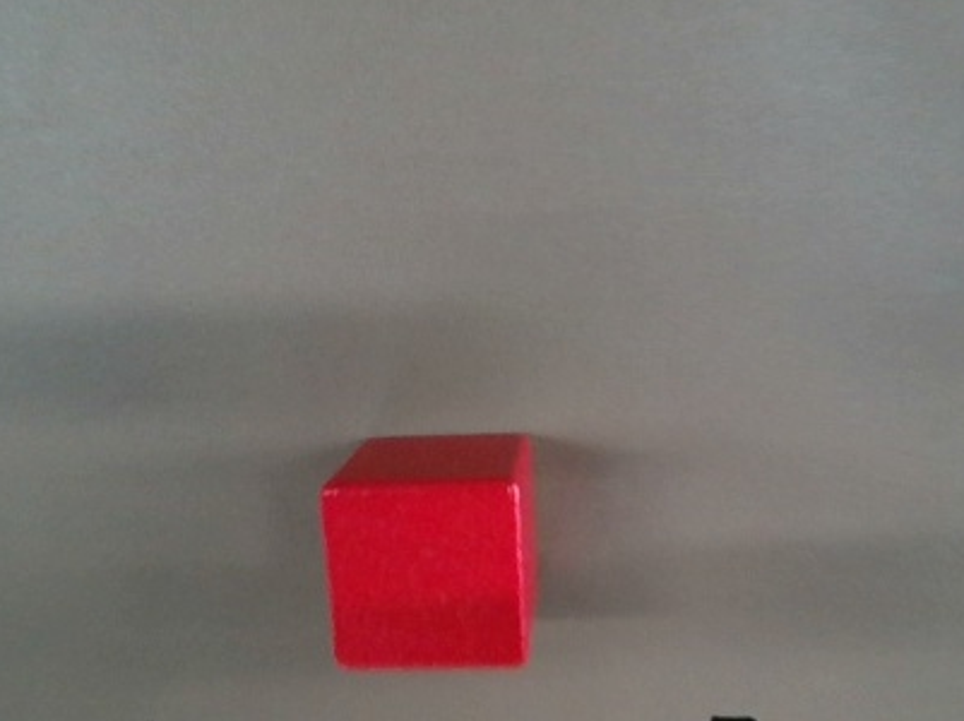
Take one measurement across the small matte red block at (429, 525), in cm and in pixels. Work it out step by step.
Real size ≈ 6.1 cm
Edge pixels: (429, 438), (429, 666)
Apparent size = 666 − 438 = 228 px
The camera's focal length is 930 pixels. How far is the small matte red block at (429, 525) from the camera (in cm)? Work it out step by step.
Depth = focal length × real size ÷ apparent size = 930 × 6.1 ÷ 228 = 24.9 cm
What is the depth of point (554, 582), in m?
0.276
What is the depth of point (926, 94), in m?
0.241
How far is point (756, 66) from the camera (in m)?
0.242
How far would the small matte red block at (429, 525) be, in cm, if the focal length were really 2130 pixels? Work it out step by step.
Depth = focal length × real size ÷ apparent size = 2130 × 6.1 ÷ 228 = 57.0 cm
